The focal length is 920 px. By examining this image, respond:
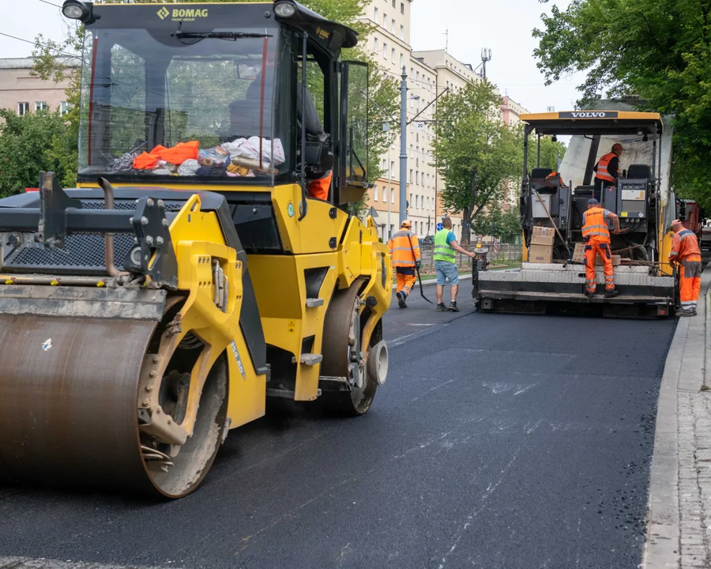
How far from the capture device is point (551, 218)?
610 inches

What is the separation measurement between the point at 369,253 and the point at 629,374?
3538 mm

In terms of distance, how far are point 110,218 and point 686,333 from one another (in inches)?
381

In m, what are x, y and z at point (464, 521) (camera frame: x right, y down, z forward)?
(0.50, 1.09, 4.23)

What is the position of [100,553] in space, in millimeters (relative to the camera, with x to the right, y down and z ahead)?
(-1019, 1075, 3672)

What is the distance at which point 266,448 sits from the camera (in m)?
5.51

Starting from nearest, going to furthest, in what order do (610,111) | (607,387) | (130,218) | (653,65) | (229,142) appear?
(130,218), (229,142), (607,387), (610,111), (653,65)

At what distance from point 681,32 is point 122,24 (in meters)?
15.9

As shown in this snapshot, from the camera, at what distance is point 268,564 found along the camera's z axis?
3633 millimetres

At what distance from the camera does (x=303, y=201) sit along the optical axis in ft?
17.4

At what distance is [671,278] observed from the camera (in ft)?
44.9

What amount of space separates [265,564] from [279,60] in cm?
280

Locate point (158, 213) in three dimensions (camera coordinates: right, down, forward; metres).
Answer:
(-0.82, -0.29, 3.83)

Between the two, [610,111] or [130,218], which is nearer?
[130,218]

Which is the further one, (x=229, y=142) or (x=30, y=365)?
(x=229, y=142)

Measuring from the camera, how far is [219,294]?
168 inches

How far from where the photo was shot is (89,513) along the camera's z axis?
4109 mm

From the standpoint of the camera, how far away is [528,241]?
1564 cm

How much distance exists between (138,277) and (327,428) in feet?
8.55

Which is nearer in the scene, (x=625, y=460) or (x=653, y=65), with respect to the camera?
(x=625, y=460)

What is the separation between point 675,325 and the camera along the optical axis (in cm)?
1333

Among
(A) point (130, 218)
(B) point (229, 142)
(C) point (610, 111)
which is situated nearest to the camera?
(A) point (130, 218)

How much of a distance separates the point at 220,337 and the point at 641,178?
474 inches
